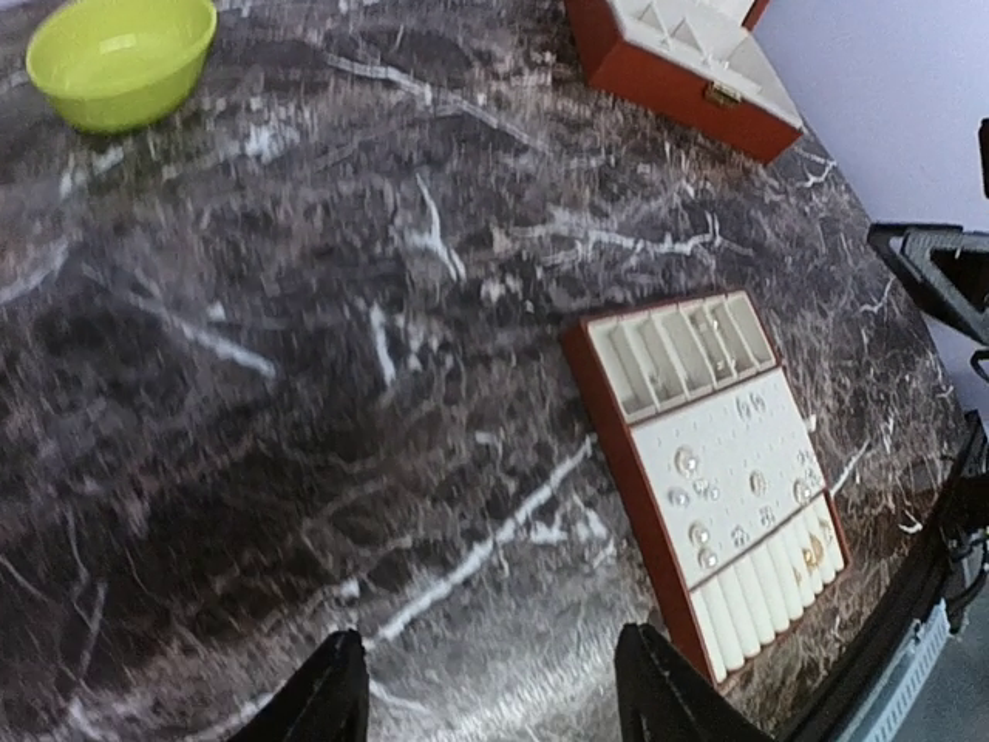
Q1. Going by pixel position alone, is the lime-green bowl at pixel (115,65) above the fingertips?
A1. Yes.

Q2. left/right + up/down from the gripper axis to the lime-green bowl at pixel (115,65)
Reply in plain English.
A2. To line the gripper up with the lime-green bowl at pixel (115,65) in its own frame, it should move 232 mm to the left and 166 mm up.

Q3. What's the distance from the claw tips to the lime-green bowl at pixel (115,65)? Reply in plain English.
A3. The separation between the fingertips and the lime-green bowl at pixel (115,65) measures 365 mm.

